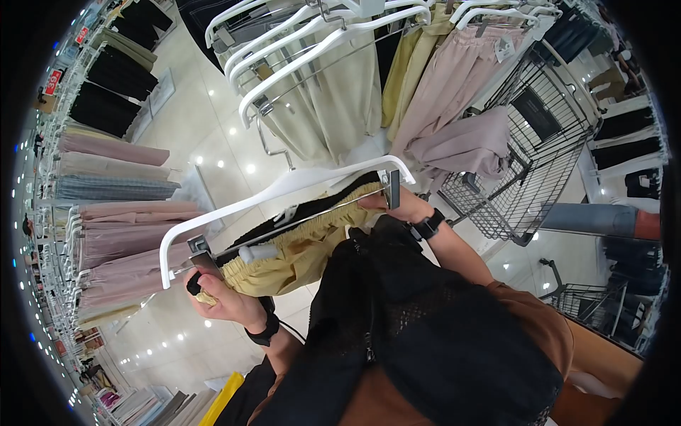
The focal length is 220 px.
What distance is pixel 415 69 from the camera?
0.493 m

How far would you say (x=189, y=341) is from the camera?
1803 millimetres

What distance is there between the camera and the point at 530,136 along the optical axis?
76.8cm

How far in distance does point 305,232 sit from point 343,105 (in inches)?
23.92

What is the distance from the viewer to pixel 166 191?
1.086 m

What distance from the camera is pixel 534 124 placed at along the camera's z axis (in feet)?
2.265

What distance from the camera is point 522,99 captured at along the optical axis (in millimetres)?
660

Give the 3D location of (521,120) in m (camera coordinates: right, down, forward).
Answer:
(0.889, -0.477, 0.755)

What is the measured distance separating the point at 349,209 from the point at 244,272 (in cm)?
17.4

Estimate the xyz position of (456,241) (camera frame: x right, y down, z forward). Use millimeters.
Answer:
(198, 48, 351)

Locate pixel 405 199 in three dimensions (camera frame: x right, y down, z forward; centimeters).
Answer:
(10.2, -2.5, 36.2)

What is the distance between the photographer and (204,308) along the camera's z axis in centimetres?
19.6

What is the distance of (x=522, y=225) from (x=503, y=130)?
38.8 cm

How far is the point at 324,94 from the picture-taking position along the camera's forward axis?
24.24 inches

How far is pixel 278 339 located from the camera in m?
0.297

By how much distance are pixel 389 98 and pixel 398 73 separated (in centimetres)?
20.0
